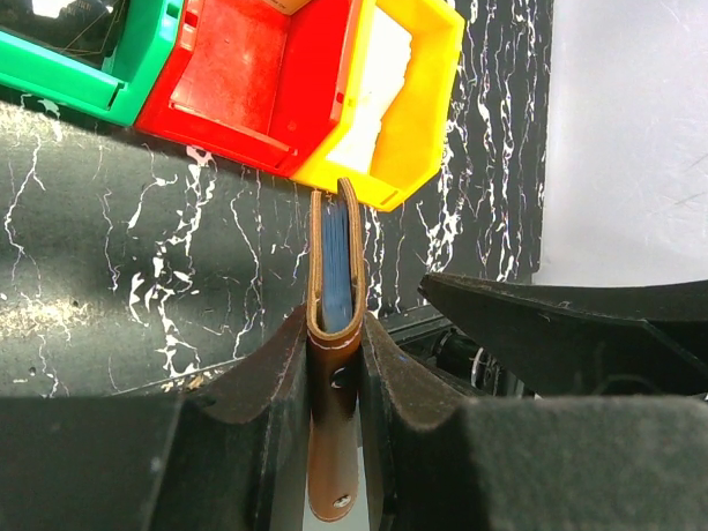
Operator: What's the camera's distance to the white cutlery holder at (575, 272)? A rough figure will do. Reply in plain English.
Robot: I can't find the white cutlery holder in this picture.
Operator: What is the depth value of the brown card holder at (333, 366)? A rough figure will do. Reply in plain English.
Robot: It's 4 inches away.
